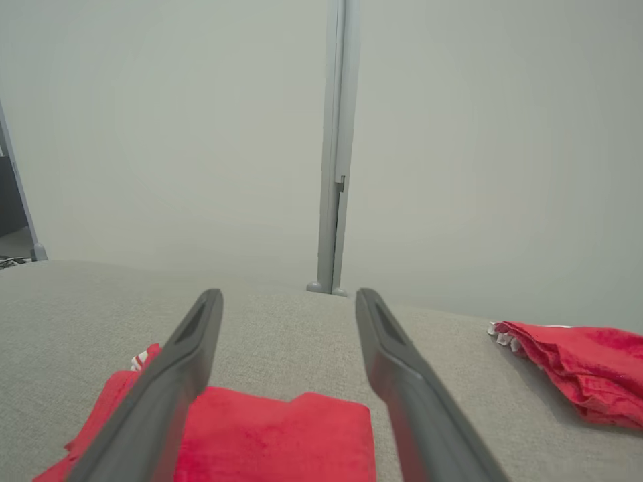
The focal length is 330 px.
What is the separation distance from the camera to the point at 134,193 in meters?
0.86

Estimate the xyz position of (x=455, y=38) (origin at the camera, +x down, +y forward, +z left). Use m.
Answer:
(-0.341, 0.605, -0.222)

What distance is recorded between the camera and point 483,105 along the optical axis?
0.62m

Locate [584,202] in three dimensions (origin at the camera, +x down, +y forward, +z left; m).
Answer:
(-0.065, 0.619, -0.451)

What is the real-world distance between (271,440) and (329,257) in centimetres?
61.7

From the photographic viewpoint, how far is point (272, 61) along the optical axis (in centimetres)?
69.7

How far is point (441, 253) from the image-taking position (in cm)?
70.5

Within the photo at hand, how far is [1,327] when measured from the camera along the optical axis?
334 millimetres

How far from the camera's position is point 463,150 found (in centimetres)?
64.7

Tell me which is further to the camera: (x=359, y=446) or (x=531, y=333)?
(x=531, y=333)

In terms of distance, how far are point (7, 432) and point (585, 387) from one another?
0.45 m

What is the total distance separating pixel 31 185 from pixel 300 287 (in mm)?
898

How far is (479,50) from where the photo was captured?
23.65 inches

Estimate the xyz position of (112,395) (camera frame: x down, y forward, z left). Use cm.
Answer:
(11.5, 22.0, 15.5)

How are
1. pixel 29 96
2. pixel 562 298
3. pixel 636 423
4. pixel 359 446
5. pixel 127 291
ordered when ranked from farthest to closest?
1. pixel 29 96
2. pixel 562 298
3. pixel 127 291
4. pixel 636 423
5. pixel 359 446

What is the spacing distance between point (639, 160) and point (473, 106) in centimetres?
27.3

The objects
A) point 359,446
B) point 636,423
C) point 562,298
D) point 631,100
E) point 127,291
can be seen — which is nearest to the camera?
point 359,446

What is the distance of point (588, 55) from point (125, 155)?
3.183 feet

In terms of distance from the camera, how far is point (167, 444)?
0.06m

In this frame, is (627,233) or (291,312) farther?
(627,233)

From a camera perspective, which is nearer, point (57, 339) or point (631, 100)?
point (57, 339)

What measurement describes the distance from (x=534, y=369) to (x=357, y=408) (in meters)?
0.23

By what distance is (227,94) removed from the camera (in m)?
0.73
